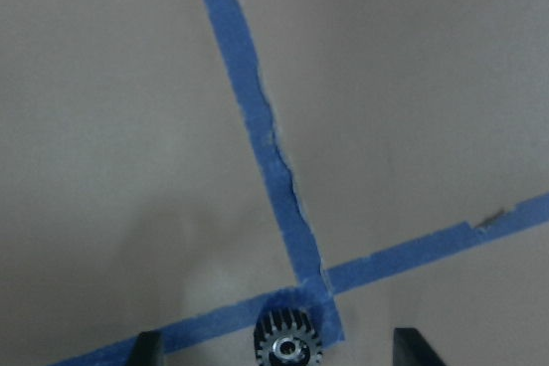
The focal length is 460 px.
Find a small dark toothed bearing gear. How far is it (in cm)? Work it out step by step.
Location: (287, 341)
Edges: (254, 348), (321, 341)
Apparent size = sqrt((321 - 254)^2 + (348 - 341)^2) = 67 px
True size ≈ 2.2 cm
Distance from the camera = focal length * true size / apparent size = 460 * 2.2 / 67 = 15.1 cm
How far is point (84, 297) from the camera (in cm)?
15.0
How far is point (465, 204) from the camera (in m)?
0.151
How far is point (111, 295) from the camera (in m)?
0.151
